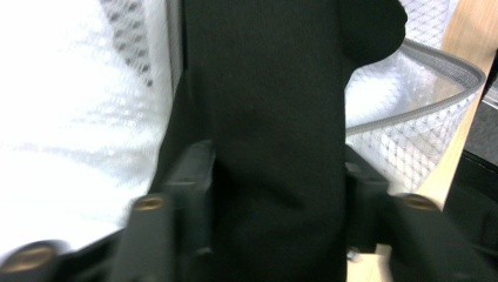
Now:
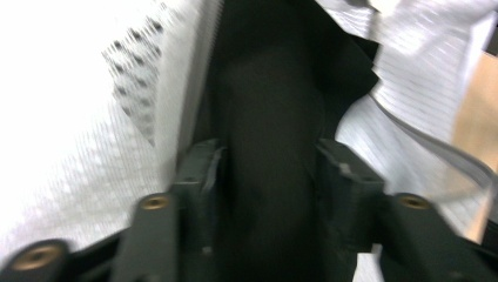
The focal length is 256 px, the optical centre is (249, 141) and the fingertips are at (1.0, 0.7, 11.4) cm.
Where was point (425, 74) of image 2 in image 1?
out of view
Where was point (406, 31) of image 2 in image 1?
out of view
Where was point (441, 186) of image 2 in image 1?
[430, 99]
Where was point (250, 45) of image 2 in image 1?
out of view
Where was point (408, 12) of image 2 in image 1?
out of view
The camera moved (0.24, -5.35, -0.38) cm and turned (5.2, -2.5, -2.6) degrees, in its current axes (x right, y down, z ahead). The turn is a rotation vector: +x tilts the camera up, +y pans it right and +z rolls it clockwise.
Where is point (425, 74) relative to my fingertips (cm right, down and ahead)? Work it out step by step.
In image 1: out of view, so can't triangulate
Depth by eye ≈ 21.0 cm
Right of the camera ≈ 14.7 cm
Down from the camera ≈ -5.5 cm
Offset = (right, down, depth) − fingertips = (14.7, -5.5, 21.0) − (1.0, 0.7, 11.4) = (13.7, -6.2, 9.6) cm
Would the fingertips close on that exact spot? no
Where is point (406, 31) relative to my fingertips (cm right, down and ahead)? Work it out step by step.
In image 1: out of view, so can't triangulate
Depth by eye ≈ 20.5 cm
Right of the camera ≈ 12.8 cm
Down from the camera ≈ -8.9 cm
Offset = (right, down, depth) − fingertips = (12.8, -8.9, 20.5) − (1.0, 0.7, 11.4) = (11.8, -9.6, 9.1) cm
Would the fingertips close on that exact spot? no
